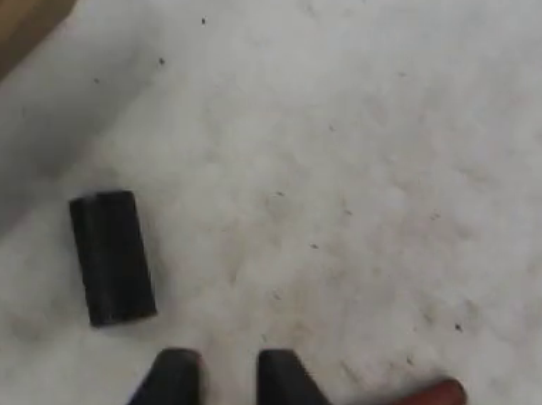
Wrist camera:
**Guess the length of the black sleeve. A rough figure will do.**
4 centimetres.

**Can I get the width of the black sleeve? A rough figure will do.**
2 centimetres.

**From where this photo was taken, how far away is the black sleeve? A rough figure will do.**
20 centimetres.

